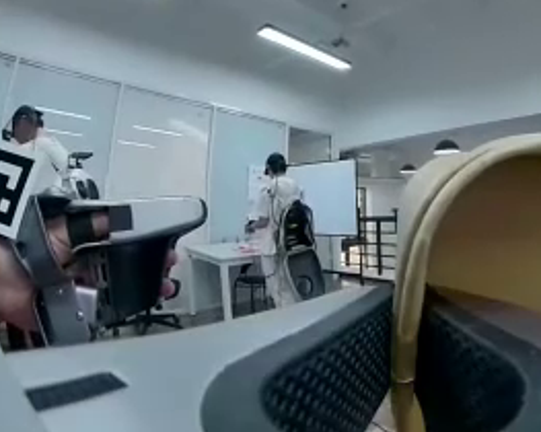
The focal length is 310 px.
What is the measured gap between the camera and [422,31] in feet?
11.966

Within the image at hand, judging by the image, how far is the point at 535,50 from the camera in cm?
244.1

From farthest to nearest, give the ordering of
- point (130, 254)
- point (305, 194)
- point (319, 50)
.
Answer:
point (305, 194) → point (319, 50) → point (130, 254)

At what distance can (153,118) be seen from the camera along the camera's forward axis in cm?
383.9

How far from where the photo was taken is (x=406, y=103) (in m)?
4.111

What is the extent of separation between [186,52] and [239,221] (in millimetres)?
2285

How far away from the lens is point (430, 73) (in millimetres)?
3716

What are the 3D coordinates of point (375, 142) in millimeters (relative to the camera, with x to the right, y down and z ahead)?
(1595, -1126, 4646)

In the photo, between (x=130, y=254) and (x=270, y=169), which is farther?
(x=270, y=169)

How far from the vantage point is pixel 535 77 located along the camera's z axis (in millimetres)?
2506

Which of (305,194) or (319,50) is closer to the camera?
(319,50)

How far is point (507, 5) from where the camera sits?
2.549 metres

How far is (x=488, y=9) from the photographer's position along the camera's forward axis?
8.942 feet

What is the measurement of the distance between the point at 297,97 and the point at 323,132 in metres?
0.733

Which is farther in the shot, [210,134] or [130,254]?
[210,134]

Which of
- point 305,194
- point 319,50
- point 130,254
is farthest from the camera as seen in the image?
point 305,194

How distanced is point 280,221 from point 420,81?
289.9cm

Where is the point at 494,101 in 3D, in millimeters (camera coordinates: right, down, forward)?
(2715, -1370, 2997)

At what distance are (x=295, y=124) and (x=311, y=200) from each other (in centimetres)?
141.0

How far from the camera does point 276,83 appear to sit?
15.181ft

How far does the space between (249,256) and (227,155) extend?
160.3 centimetres

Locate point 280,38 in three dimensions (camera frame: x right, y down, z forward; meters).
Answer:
(-0.002, -1.780, 2.952)

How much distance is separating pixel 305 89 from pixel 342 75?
0.835 m
